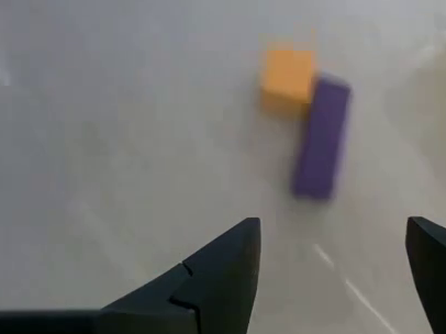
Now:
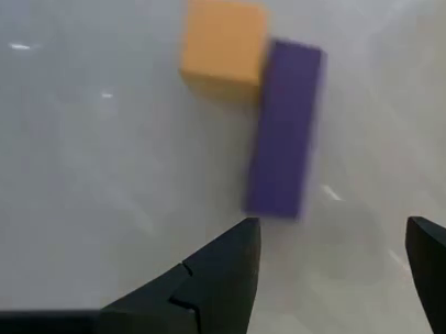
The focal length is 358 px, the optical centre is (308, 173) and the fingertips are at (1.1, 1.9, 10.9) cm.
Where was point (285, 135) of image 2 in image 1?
[324, 139]
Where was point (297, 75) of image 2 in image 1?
[333, 101]
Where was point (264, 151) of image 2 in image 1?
[309, 148]
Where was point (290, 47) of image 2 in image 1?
[330, 83]
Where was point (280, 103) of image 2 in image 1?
[322, 118]
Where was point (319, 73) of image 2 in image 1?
[348, 101]
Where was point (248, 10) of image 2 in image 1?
[306, 55]
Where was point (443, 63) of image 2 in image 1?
[436, 106]
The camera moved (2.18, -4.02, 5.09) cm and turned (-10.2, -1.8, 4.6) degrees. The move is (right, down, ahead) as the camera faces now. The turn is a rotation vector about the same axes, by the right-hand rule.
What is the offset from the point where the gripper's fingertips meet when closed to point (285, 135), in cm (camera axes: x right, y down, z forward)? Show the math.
Same point in image 1: (324, 139)
Lens distortion: small
Without the rotation = (324, 139) rotated by (10.2, 1.8, -4.6) degrees = (331, 71)
Disparity in y = 71 - 135 = -64 px
Pixels from centre = 71 - 173 = -102 px
Depth = (focal length * move down - pixels from centre * move ahead) / disparity = (358 * (-4.02) - (-102) * 5.09) / (-64) = (-1439.16 - (-519.18)) / (-64) = -919.98 / (-64) = 14.4 cm
Right of the camera = (x - centre x) * depth / focal length = (285 - 308) * 14.4 / 358 = -0.9 cm
Down from the camera = (y - centre y) * depth / focal length = (135 - 173) * 14.4 / 358 = -1.5 cm
From the fingertips = (right, down, depth) - fingertips = (-0.9, -1.5, 14.4) - (1.1, 1.9, 10.9) = (-2.0, -3.4, 3.5) cm
If I closed now, would that point be between the fingertips? no
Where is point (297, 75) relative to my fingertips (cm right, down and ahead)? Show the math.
Same point in image 1: (333, 101)
Lens distortion: small
Without the rotation = (333, 101) rotated by (10.2, 1.8, -4.6) degrees = (337, 29)
Disparity in y = 29 - 75 = -46 px
Pixels from centre = 29 - 173 = -144 px
Depth = (focal length * move down - pixels from centre * move ahead) / disparity = (358 * (-4.02) - (-144) * 5.09) / (-46) = (-1439.16 - (-732.96)) / (-46) = -706.2 / (-46) = 15.4 cm
Right of the camera = (x - centre x) * depth / focal length = (297 - 308) * 15.4 / 358 = -0.5 cm
Down from the camera = (y - centre y) * depth / focal length = (75 - 173) * 15.4 / 358 = -4.2 cm
From the fingertips = (right, down, depth) - fingertips = (-0.5, -4.2, 15.4) - (1.1, 1.9, 10.9) = (-1.6, -6.1, 4.5) cm
If I closed now, would that point be between the fingertips? no
